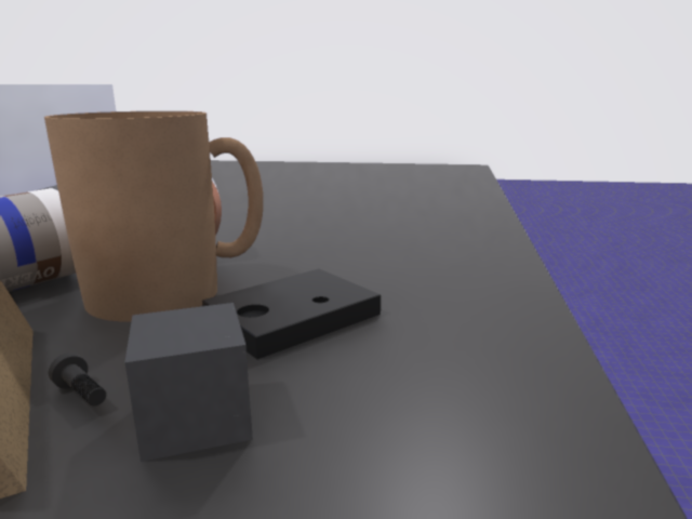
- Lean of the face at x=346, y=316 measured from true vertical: 0°
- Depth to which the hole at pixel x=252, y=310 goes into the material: 0.4 cm
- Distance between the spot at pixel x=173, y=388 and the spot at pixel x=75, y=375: 6.8 cm
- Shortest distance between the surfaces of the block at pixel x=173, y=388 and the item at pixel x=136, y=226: 8.4 cm
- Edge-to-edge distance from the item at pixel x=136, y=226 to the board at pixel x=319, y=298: 1.7 cm
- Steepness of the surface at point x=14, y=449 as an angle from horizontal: 73°
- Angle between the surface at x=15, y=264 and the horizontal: 78°
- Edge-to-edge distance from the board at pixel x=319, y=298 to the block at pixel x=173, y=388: 2.3 cm
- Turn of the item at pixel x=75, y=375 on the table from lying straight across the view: 43°
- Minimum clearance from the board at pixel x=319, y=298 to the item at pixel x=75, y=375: 6.8 cm
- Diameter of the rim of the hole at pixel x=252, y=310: 1.8 cm
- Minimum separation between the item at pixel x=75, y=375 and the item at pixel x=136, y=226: 6.0 cm
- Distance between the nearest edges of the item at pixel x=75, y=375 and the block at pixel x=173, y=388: 1.4 cm
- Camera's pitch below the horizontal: 18°
